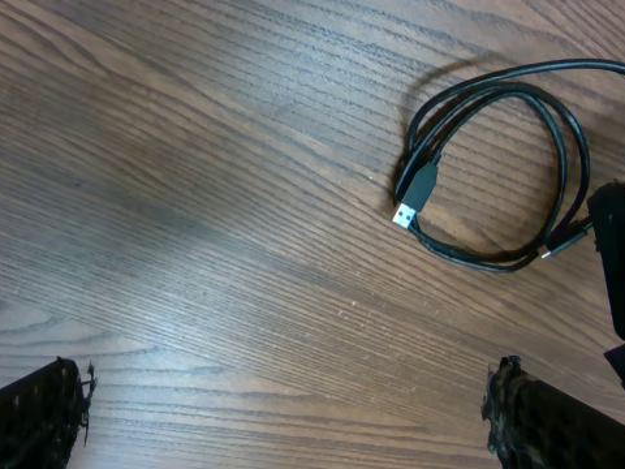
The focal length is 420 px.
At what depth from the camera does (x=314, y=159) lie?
253 millimetres

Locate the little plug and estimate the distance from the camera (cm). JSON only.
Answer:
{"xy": [419, 190], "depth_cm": 25.6}

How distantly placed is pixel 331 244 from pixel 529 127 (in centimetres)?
14.6

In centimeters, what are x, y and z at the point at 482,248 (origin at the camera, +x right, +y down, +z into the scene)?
(11.8, 1.0, 30.1)

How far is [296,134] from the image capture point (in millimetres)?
245

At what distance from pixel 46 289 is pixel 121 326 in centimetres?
5.0

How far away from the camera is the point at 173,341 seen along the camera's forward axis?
10.93 inches

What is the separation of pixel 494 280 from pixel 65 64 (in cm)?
30.3

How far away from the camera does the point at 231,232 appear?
0.848 feet

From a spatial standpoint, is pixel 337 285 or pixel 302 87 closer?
pixel 302 87

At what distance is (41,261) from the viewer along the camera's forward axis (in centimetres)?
24.0

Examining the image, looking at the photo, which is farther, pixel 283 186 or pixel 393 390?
pixel 393 390

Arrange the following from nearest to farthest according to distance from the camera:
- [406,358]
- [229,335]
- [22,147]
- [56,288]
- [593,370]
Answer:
[22,147]
[56,288]
[229,335]
[406,358]
[593,370]

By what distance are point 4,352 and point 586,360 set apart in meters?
0.44

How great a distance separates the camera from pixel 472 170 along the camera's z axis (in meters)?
0.28

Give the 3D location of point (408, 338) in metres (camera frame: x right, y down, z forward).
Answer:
(0.070, 0.077, 0.317)

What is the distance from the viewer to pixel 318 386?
0.32m

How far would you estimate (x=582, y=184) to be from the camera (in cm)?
29.6
